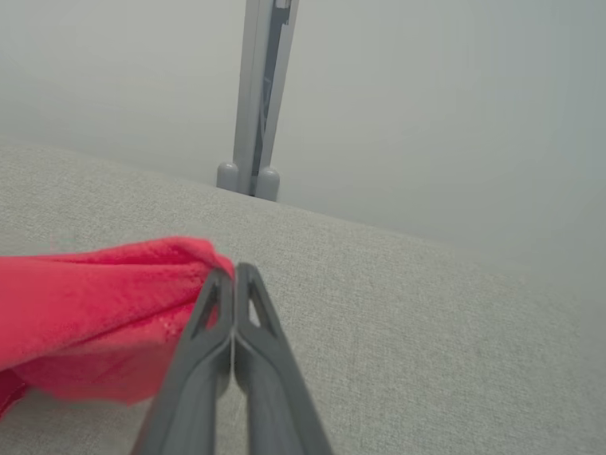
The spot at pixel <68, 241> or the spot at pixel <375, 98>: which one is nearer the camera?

spot at pixel <68, 241>

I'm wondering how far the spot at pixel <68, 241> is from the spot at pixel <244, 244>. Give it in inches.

6

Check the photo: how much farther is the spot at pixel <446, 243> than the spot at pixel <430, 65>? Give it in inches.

6

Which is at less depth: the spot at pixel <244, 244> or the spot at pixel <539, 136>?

spot at pixel <244, 244>

